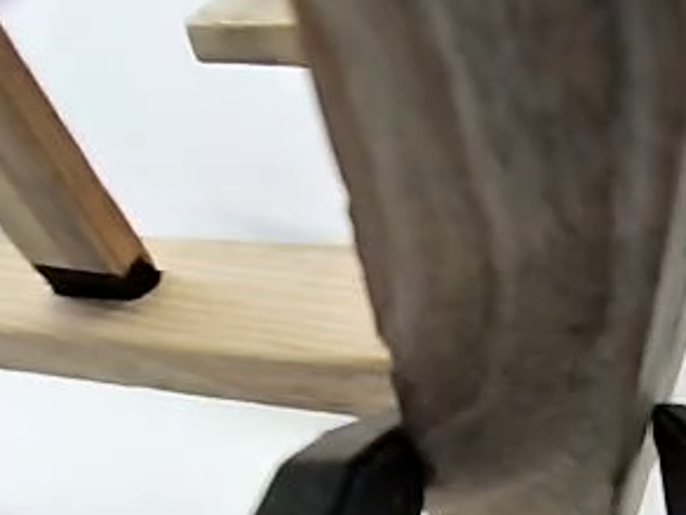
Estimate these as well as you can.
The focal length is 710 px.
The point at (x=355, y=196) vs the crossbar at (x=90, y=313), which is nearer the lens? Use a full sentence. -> Looking at the point at (x=355, y=196) and the crossbar at (x=90, y=313), what sits nearer the lens is the point at (x=355, y=196).
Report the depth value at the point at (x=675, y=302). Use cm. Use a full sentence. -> From the lens, the point at (x=675, y=302) is about 7.0 cm away.
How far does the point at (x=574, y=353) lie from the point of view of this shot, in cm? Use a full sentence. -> The range from the camera to the point at (x=574, y=353) is 7.1 cm.
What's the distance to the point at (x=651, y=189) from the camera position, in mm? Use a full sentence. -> The point at (x=651, y=189) lies at roughly 60 mm from the camera.
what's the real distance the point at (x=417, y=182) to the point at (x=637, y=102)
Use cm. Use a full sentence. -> As the crow flies, the point at (x=417, y=182) to the point at (x=637, y=102) is 2.1 cm.
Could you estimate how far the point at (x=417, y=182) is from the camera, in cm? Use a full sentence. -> The depth of the point at (x=417, y=182) is 6.9 cm.
